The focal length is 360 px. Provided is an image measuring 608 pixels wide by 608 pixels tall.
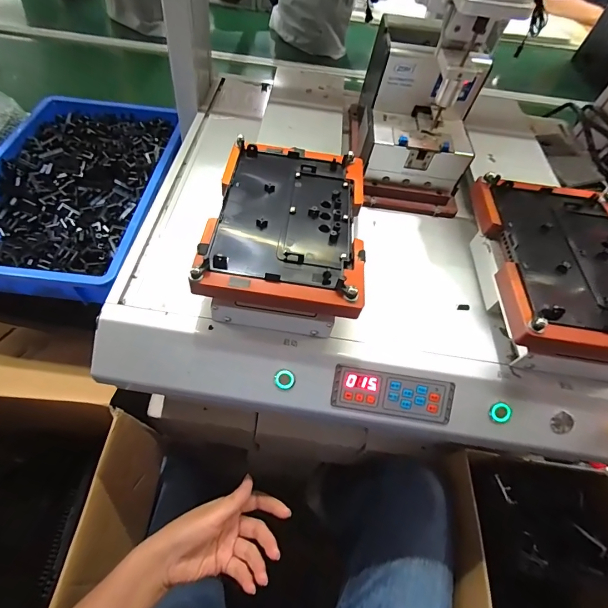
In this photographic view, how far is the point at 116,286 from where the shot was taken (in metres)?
0.37

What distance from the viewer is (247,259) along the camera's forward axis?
335 mm

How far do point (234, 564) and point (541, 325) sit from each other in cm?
41.2

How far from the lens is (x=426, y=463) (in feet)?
2.07

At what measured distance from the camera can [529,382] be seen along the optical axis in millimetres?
388

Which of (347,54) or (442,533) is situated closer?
(442,533)

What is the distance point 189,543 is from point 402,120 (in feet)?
1.87

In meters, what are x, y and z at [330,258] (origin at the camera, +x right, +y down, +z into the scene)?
(0.025, -0.046, 0.353)

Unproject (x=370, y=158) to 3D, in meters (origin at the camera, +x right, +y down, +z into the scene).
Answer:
(0.083, -0.187, 0.454)

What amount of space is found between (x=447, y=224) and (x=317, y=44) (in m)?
0.92

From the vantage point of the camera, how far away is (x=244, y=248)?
341 millimetres

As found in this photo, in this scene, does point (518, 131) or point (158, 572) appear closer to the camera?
point (158, 572)

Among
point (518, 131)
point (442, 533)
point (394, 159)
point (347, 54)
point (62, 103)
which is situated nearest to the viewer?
point (394, 159)

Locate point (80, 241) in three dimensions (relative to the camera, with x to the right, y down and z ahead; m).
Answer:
(-0.346, -0.098, 0.520)

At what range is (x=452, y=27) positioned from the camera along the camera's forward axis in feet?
1.18

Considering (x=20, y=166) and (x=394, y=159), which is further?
(x=20, y=166)

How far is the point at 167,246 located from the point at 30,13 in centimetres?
182.0

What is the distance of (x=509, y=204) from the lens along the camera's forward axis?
0.43 metres

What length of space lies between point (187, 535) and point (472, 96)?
24.57 inches

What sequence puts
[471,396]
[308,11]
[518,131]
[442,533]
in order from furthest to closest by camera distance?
[308,11] → [518,131] → [442,533] → [471,396]

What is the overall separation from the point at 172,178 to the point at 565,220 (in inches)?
19.00

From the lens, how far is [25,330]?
0.61 metres

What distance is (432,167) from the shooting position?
0.46 metres
